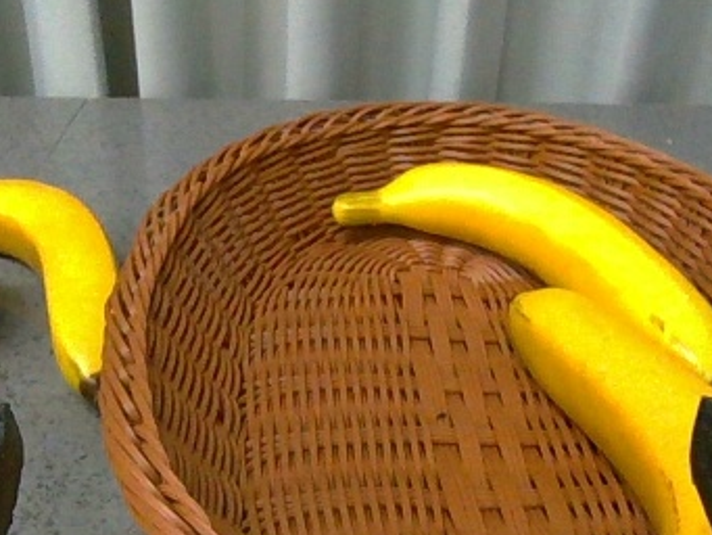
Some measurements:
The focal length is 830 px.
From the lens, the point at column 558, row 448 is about 31.3 centimetres away.
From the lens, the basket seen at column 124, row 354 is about 25.9 centimetres away.
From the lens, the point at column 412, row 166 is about 43.9 centimetres away.
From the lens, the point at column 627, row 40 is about 65.6 centimetres away.
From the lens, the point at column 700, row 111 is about 66.2 centimetres away.
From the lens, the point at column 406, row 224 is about 41.9 centimetres away.
